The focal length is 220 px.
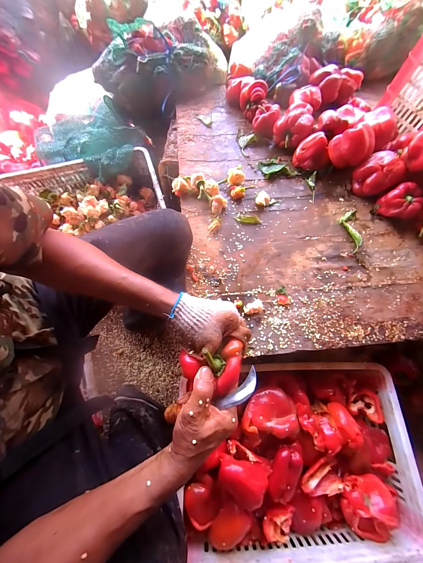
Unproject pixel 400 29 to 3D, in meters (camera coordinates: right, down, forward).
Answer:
(0.685, -0.912, 0.783)

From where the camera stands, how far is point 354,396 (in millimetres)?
557

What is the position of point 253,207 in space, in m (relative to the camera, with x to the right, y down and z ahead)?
(0.117, -0.208, 0.607)

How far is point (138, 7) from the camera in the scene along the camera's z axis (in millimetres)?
958

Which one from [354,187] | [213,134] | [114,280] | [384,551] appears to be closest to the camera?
[114,280]

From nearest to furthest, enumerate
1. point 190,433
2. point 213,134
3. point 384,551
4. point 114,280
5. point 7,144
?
point 190,433 → point 114,280 → point 384,551 → point 213,134 → point 7,144

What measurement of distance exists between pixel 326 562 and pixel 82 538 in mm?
459

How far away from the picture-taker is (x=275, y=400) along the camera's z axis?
48.6 cm

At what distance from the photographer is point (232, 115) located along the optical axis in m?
0.765

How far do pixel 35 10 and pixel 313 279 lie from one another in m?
1.744

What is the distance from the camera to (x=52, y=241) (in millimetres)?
303

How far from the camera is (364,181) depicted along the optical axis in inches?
23.22

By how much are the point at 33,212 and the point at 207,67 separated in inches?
33.47

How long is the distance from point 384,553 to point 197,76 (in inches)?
53.56

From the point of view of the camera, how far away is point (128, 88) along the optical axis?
0.758m

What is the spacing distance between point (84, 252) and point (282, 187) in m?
0.558

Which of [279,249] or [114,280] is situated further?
[279,249]

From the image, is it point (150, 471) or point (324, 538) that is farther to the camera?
point (324, 538)

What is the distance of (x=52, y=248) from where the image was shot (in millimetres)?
298

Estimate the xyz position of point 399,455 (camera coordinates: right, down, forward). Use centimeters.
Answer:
(41.8, 38.9, 48.2)

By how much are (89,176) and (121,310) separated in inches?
20.14

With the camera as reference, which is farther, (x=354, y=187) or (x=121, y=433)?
(x=354, y=187)

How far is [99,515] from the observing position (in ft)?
0.839
